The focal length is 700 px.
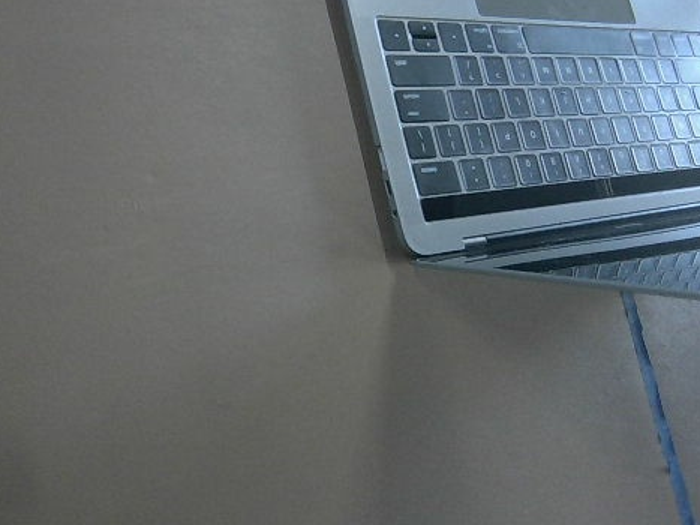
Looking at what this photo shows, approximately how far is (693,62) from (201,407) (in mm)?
399

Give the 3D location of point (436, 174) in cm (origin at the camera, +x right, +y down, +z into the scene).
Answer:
(4.2, -4.2, 33.8)

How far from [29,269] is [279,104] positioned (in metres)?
0.130

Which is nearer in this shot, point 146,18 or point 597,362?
point 146,18

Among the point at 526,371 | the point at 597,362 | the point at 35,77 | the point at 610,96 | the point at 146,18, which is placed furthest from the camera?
the point at 610,96

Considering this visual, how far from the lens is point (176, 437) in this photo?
0.257m

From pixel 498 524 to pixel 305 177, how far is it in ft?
0.586

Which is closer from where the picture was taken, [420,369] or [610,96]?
[420,369]

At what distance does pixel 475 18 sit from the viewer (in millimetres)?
376

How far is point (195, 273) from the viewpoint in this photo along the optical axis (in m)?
0.274

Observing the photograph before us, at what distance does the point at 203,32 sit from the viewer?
0.978ft

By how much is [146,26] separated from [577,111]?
0.245 metres

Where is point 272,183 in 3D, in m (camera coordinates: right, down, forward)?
(-0.034, -0.034, 0.300)

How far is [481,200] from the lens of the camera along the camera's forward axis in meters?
0.349

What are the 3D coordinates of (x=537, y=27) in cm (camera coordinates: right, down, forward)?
(10.6, -13.3, 40.0)

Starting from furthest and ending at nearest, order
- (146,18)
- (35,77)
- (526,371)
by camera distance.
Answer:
(526,371)
(146,18)
(35,77)

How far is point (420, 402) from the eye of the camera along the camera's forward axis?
12.42 inches

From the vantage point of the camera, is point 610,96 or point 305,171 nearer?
point 305,171

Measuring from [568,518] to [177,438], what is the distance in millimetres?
198

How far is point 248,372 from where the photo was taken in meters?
0.276

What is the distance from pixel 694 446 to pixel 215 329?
0.286 m

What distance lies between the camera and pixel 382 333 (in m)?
0.313

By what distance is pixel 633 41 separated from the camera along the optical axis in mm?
445
